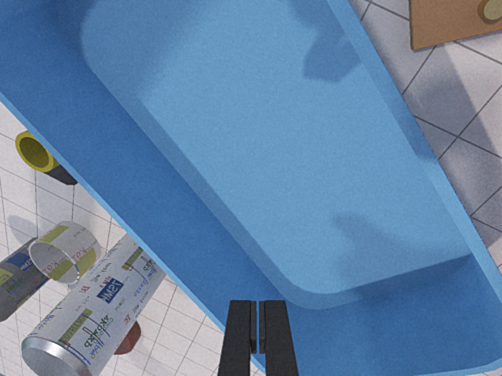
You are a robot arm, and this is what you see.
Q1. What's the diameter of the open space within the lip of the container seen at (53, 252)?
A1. Around 5.5 centimeters.

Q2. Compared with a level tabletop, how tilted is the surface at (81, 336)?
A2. Around 90 deg.

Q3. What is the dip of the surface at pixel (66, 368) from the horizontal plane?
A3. Around 1 deg.

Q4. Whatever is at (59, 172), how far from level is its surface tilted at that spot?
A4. Around 0 deg.

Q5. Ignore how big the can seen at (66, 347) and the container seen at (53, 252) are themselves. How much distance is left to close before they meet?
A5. Around 5.2 centimeters.

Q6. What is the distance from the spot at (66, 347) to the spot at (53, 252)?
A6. Around 19.4 centimeters.

